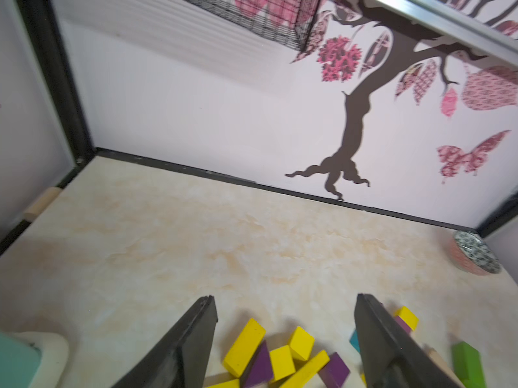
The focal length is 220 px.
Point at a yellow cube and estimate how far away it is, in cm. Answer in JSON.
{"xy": [403, 313], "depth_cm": 40.0}
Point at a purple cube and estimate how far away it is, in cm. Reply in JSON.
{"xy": [334, 373], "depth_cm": 30.5}
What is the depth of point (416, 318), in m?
0.40
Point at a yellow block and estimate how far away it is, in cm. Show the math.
Position in the image: (301, 341)
Edge pixels: (289, 340), (312, 347)
Size in the image = √((312 - 289)² + (347 - 340)²) = 24 px
Actual size ≈ 3.5 cm
Distance = focal length × actual size / size in the image = 220 × 3.5 / 24 = 32.1 cm
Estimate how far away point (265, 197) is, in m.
0.53
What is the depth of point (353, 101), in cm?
47.8
